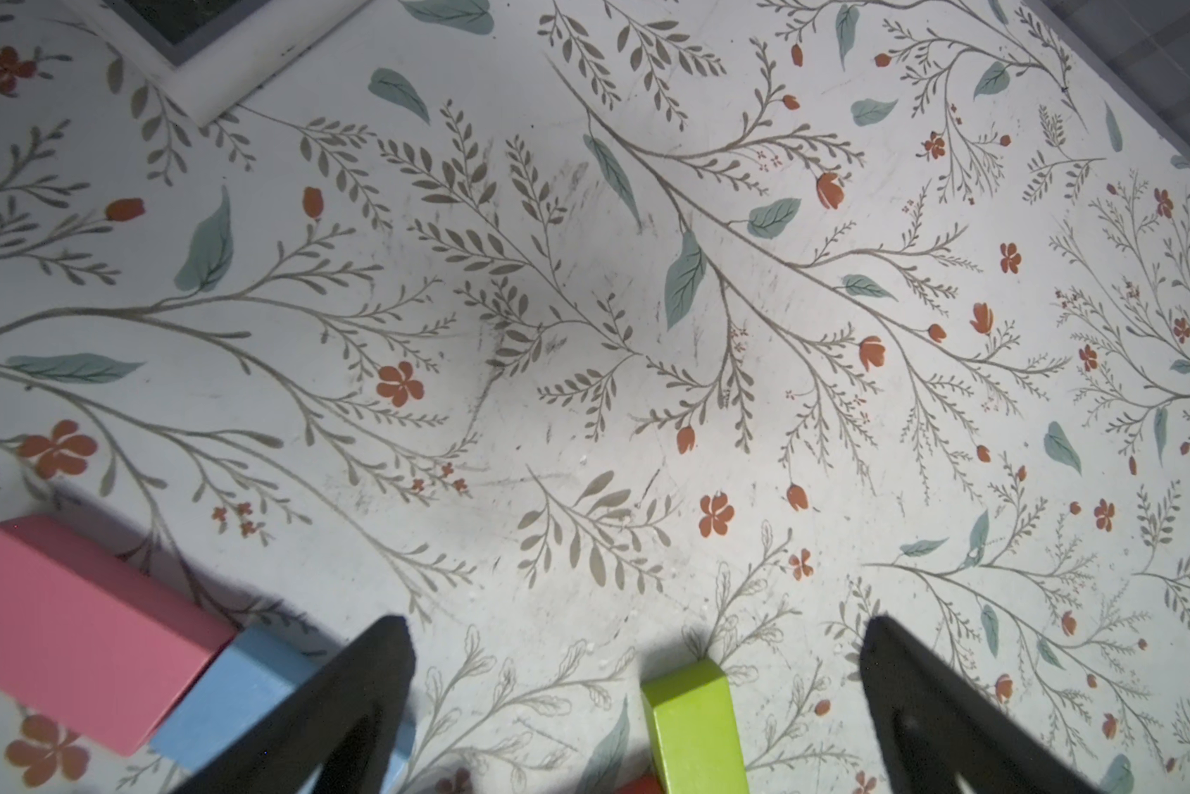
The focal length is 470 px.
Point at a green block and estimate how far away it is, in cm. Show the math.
Pixel: (690, 732)
Edges: (650, 740), (735, 724)
Size in pixels = sqrt((735 - 650)**2 + (740 - 724)**2) = 86 px
Real size ~ 3.2 cm
Depth = focal length * real size / size in pixels = 470 * 3.2 / 86 = 17.5 cm
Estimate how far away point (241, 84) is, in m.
0.148
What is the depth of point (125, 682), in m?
0.124
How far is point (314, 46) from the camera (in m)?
0.164
